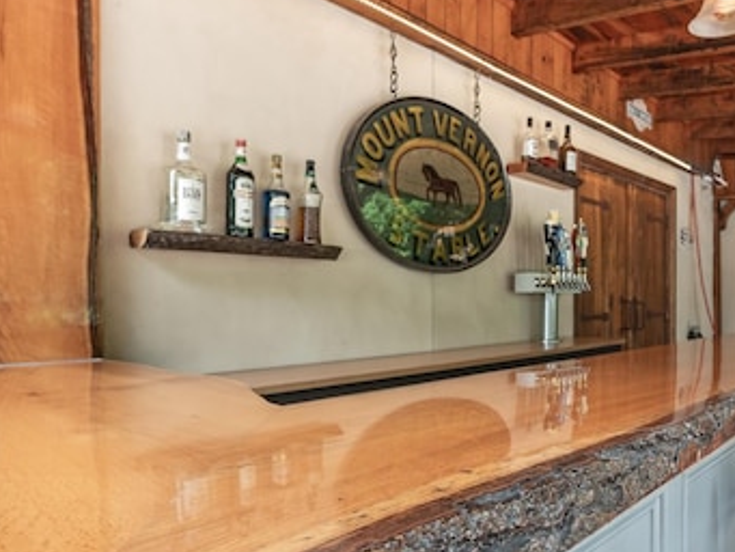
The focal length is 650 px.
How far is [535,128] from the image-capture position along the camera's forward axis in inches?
135

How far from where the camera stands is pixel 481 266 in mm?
3063

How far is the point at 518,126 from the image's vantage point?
10.9ft

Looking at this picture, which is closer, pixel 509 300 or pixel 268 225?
pixel 268 225

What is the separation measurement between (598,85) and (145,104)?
2880 mm

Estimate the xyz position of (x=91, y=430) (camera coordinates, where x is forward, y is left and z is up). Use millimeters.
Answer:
(775, 301, -175)

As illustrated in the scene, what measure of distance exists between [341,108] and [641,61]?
1.97m

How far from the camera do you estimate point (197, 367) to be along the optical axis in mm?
2043

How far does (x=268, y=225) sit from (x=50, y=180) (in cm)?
63

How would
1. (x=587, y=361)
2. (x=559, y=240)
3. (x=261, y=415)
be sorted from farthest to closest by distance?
(x=559, y=240), (x=587, y=361), (x=261, y=415)

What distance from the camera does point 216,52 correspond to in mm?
2160

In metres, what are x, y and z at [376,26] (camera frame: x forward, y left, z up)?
(2.63, -0.05, 0.97)

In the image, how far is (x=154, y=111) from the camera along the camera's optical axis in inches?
79.3

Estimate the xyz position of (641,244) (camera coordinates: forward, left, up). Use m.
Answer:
(4.42, -1.97, 0.23)

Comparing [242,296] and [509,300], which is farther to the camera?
[509,300]

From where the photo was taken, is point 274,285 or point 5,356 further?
point 274,285

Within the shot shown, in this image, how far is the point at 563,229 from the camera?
325cm

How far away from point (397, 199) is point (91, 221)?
46.3 inches

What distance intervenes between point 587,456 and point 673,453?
0.17m

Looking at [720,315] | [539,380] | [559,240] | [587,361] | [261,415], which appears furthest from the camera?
[720,315]

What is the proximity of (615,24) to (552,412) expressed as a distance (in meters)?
3.24

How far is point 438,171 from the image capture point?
2807 millimetres

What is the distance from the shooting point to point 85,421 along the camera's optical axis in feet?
2.74
